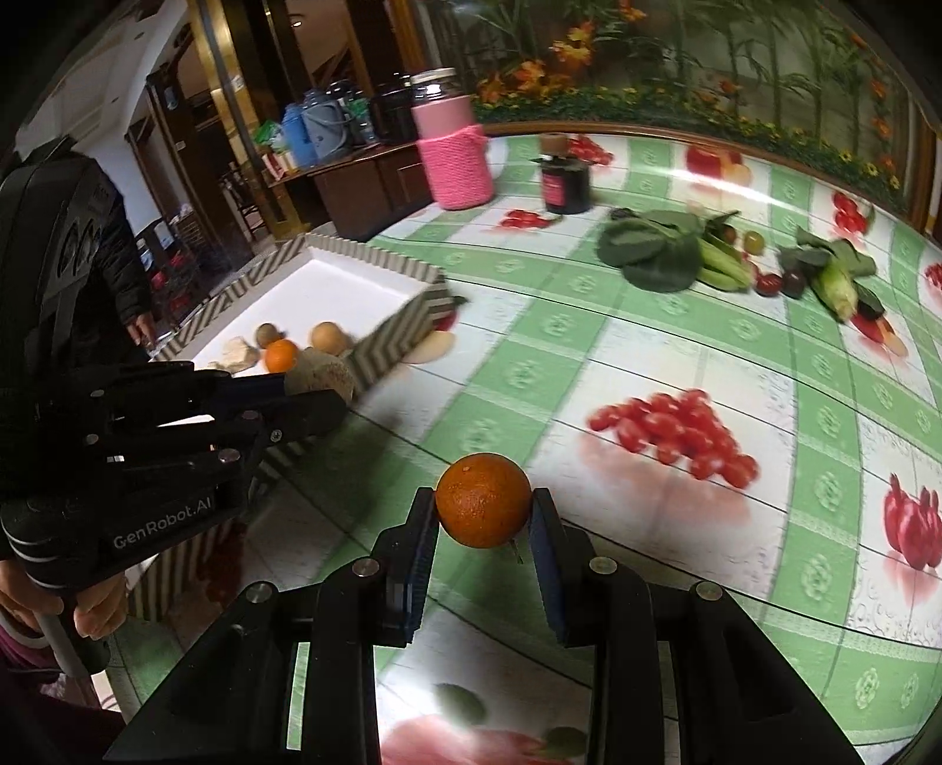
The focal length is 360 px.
Find the true width of the round brown fruit at (482, 495).
A. 14 millimetres B. 29 millimetres C. 3 millimetres D. 7 millimetres
Answer: B. 29 millimetres
Out of the box at (318, 269) and the round brown fruit at (482, 495), which one is the farther away?
A. the box B. the round brown fruit
Answer: A. the box
